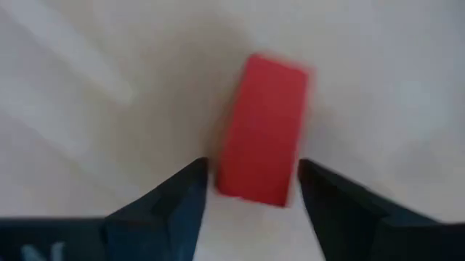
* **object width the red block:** 2.8 centimeters
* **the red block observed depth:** 9.3 centimeters
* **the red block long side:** 5.7 centimeters
